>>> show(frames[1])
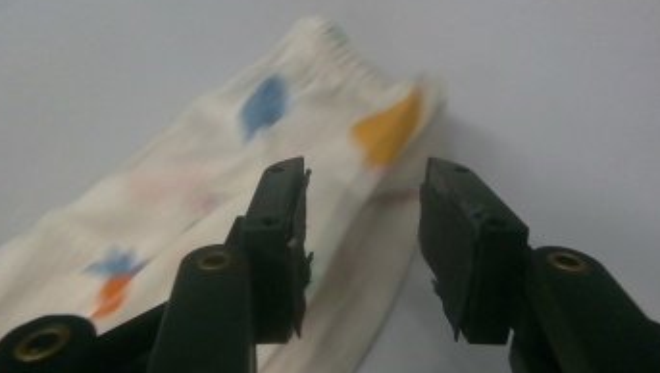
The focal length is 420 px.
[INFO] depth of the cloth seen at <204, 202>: 6.8 inches
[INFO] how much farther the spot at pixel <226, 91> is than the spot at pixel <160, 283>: 2.8 inches
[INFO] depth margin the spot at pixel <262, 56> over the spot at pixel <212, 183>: 1.4 inches
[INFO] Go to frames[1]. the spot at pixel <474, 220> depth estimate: 3.0 inches
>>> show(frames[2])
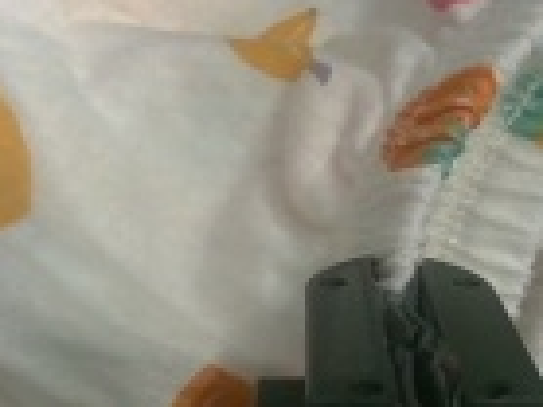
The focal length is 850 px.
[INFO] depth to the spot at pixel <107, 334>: 3.8 inches
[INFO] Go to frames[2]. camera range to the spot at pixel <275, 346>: 4.0 inches
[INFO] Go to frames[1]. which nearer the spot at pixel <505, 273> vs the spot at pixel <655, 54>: The spot at pixel <505, 273>
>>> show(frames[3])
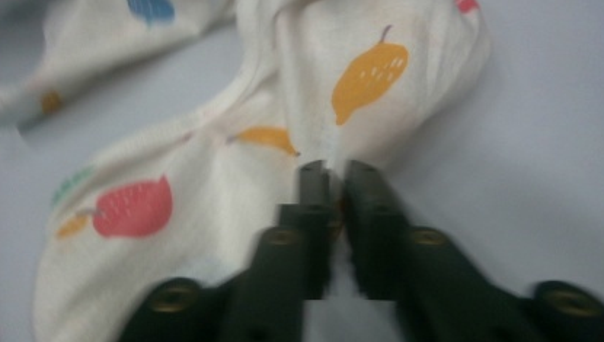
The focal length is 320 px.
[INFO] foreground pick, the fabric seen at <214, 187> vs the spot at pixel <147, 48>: The fabric seen at <214, 187>
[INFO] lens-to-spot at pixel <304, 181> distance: 3.5 inches
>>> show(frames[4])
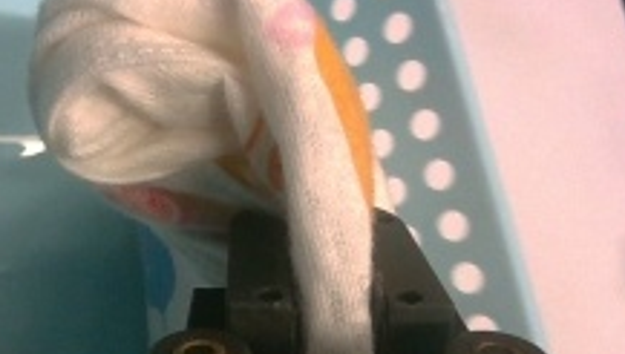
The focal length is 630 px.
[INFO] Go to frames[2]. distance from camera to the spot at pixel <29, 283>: 3.8 inches
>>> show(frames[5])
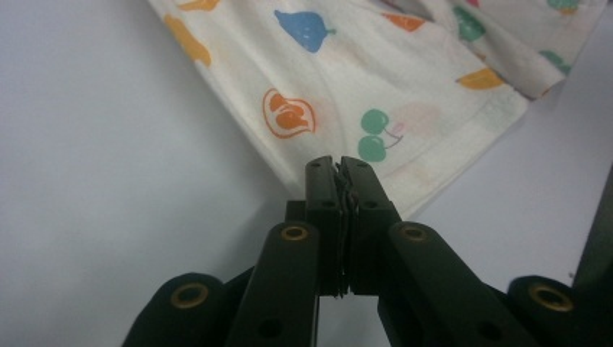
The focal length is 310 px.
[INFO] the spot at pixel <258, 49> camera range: 5.8 inches
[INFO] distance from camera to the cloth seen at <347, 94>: 6.1 inches
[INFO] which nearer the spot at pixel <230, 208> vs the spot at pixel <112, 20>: The spot at pixel <230, 208>
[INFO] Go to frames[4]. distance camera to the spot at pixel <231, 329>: 3.1 inches
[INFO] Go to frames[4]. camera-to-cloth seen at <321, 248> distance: 3.3 inches
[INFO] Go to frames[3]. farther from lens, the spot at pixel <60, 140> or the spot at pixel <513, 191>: The spot at pixel <60, 140>
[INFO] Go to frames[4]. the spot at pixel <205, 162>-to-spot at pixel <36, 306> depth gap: 2.2 inches
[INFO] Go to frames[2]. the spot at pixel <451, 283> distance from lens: 3.8 inches
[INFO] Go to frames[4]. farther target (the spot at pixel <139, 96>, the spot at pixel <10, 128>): The spot at pixel <10, 128>
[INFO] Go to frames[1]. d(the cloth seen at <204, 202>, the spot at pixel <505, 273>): 5.1 inches
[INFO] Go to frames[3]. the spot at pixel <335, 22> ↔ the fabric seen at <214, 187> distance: 3.2 inches
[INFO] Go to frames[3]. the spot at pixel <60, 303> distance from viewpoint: 3.8 inches
